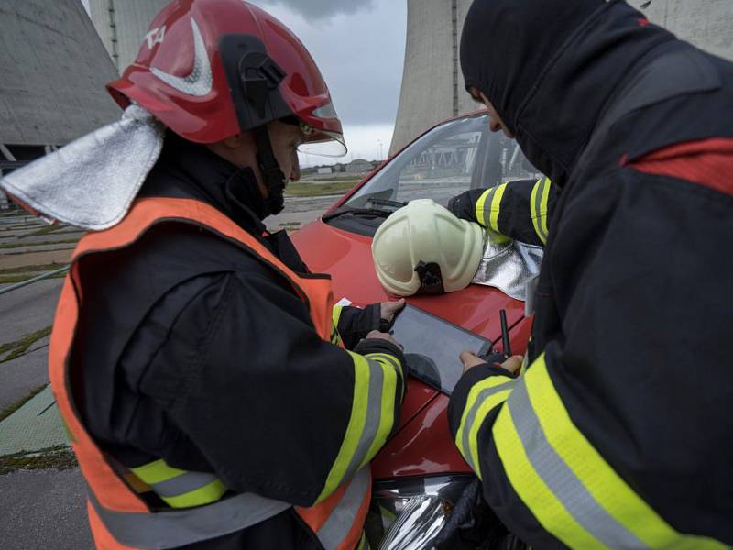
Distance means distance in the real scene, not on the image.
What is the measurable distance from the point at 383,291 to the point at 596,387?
1.06m

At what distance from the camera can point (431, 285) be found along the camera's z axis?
5.04 feet

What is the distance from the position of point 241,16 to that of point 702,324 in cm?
112

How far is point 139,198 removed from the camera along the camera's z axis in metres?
0.86

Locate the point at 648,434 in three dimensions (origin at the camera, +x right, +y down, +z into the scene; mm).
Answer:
(373, 210, 571)

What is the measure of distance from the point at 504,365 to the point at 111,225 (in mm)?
988

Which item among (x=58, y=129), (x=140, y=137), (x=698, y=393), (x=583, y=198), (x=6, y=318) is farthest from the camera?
(x=58, y=129)

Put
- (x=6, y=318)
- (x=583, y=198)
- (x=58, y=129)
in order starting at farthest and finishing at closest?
(x=58, y=129), (x=6, y=318), (x=583, y=198)

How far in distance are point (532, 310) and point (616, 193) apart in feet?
2.56

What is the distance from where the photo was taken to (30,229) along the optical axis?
411 inches

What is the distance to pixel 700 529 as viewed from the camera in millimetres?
586

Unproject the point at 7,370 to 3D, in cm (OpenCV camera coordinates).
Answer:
(-272, 73, 328)

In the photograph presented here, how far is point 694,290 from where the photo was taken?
0.56 m

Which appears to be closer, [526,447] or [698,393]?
[698,393]

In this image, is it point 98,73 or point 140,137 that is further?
point 98,73

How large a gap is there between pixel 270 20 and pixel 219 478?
3.60 feet

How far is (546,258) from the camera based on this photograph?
816 mm

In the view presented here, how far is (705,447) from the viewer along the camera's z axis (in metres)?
0.55

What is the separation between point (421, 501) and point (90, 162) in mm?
1060

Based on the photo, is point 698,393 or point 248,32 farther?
point 248,32

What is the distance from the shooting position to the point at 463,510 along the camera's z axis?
1.04m

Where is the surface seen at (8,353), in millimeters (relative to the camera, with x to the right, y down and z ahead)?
(-2937, 643, 3541)

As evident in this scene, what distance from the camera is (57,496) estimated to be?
2.11 m
